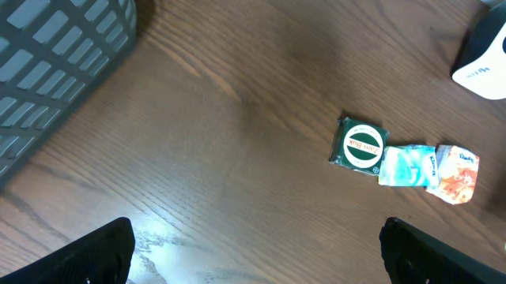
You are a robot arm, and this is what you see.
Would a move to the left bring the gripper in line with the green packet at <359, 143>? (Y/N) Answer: N
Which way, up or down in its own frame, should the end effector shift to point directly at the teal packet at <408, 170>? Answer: In the tool frame, the vertical direction toward the teal packet at <408, 170> is down.
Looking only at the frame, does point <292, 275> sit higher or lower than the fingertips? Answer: In the frame, point <292, 275> appears lower than the fingertips.
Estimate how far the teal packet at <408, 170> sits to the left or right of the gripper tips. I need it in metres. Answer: The off-center distance of the teal packet at <408, 170> from the gripper centerline is 0.200 metres to the right.
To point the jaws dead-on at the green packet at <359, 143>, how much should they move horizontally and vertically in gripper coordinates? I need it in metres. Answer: The sideways and vertical offset from the gripper's axis to the green packet at <359, 143> is 0.134 metres to the right and 0.074 metres down.
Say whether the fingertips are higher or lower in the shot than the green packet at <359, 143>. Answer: In the shot, the fingertips appear lower than the green packet at <359, 143>.
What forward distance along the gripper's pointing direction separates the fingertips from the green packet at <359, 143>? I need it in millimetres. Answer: Only counting the approach direction, the green packet at <359, 143> is forward of the fingertip plane by 226 millimetres.
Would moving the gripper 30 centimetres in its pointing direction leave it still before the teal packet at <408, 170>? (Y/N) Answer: N
